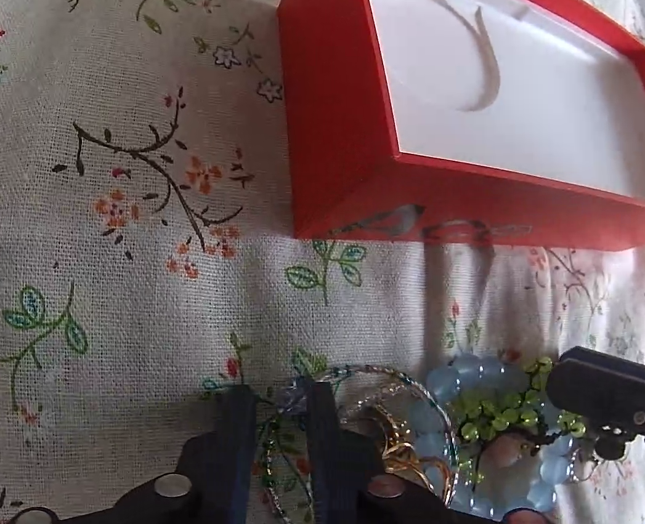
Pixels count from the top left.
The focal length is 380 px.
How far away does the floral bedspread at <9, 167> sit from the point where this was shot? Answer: 0.093 m
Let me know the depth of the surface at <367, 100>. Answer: 0.091 m
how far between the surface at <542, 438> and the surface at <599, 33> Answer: 0.173 m
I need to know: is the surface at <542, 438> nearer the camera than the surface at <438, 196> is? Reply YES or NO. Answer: NO
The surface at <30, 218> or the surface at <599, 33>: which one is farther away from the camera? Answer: the surface at <599, 33>
